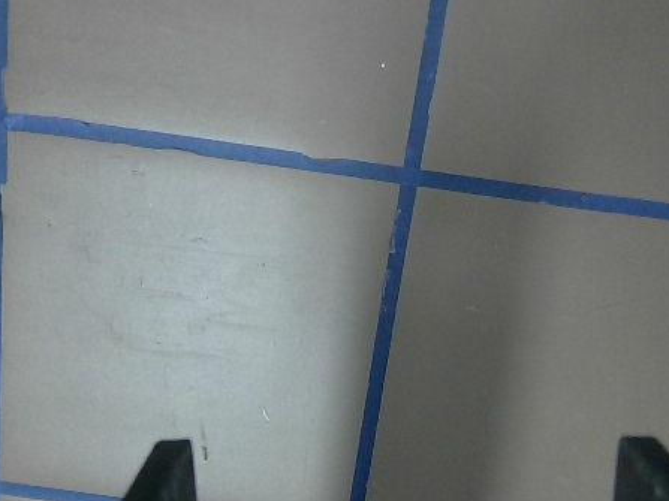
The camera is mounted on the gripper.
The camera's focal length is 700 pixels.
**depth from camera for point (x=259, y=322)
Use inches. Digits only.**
16.9

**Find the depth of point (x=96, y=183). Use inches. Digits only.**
16.4

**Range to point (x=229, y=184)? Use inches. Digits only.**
16.3

